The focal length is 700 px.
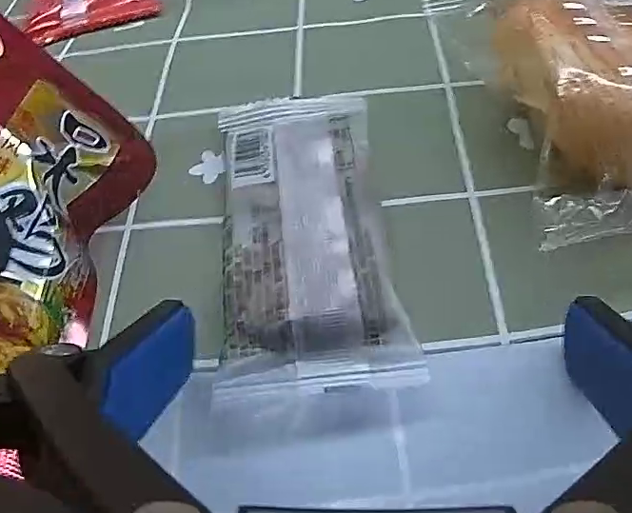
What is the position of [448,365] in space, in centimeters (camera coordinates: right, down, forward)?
(3.1, 2.6, 16.4)

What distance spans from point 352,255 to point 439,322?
3.1 cm

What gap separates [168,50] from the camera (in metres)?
0.27

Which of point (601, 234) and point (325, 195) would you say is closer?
point (601, 234)

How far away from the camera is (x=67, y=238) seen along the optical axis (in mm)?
183

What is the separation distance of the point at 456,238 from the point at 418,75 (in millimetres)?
74

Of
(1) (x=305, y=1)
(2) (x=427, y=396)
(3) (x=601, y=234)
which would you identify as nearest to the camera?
(2) (x=427, y=396)

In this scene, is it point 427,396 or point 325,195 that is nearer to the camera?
point 427,396

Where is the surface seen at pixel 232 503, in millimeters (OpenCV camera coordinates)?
(-19, 55, 149)

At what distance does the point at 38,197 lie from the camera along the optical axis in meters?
0.18

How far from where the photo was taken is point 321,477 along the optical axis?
151 millimetres

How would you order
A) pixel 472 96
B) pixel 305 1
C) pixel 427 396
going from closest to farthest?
pixel 427 396
pixel 472 96
pixel 305 1

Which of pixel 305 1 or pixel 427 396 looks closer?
pixel 427 396

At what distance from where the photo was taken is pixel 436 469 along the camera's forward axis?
14.8 centimetres

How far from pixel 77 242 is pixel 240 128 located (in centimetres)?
6.8

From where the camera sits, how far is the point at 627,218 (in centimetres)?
18.2

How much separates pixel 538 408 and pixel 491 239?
5.1 centimetres

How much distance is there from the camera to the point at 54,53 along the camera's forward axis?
279 millimetres

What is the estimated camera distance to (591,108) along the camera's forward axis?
165 mm

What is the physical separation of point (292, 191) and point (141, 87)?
0.09 metres

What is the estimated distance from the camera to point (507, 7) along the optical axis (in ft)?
0.65

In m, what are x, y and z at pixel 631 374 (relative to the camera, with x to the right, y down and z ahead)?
(0.046, 0.019, 0.097)

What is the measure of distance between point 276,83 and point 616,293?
0.446 ft
